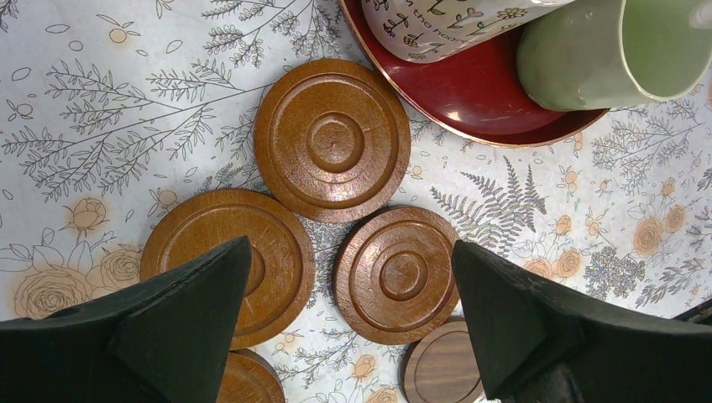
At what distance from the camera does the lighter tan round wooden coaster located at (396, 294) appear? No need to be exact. 28 centimeters
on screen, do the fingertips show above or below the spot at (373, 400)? Above
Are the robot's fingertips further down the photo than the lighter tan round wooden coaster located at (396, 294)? No
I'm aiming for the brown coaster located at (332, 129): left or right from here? Left
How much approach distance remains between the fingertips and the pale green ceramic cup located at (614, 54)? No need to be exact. 12 centimeters
